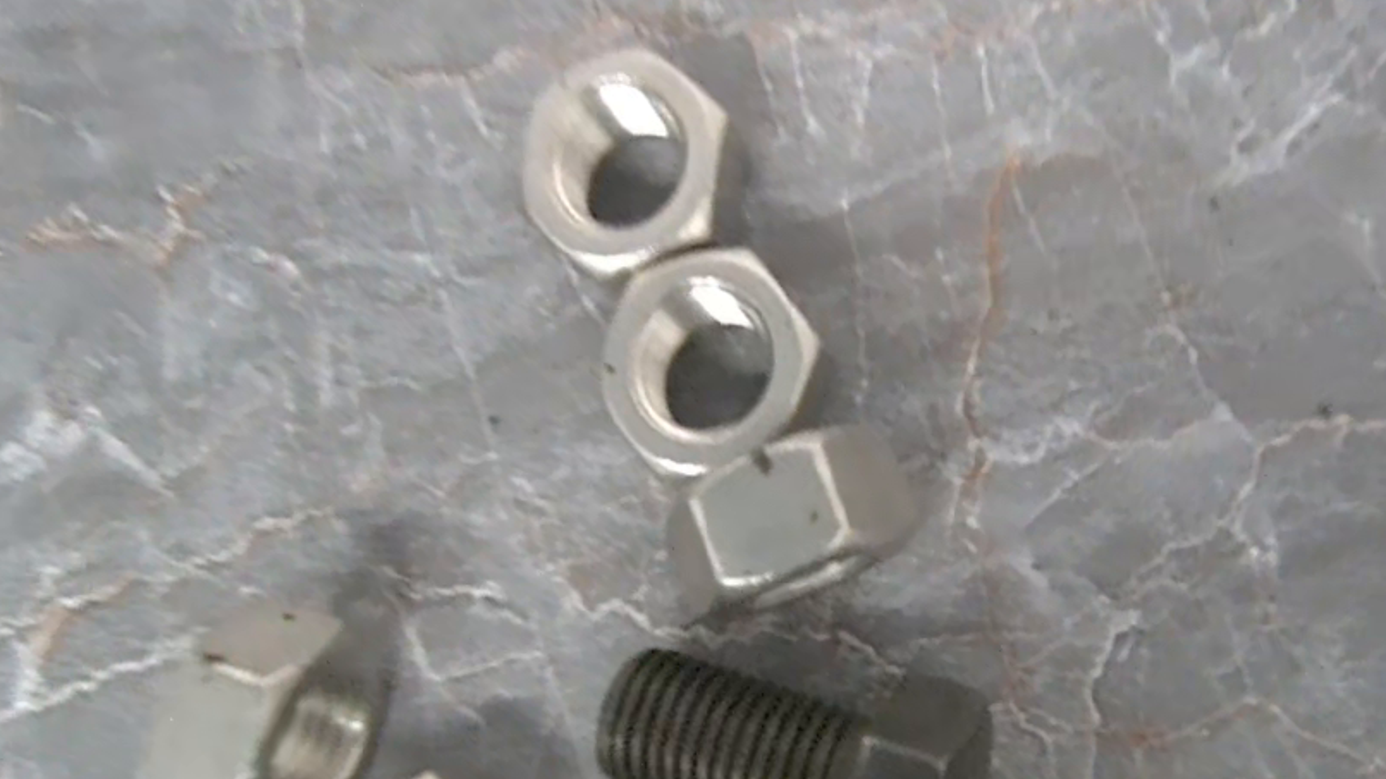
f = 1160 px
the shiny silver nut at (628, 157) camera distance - 14.7 cm.
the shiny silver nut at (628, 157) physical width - 2.6 cm.
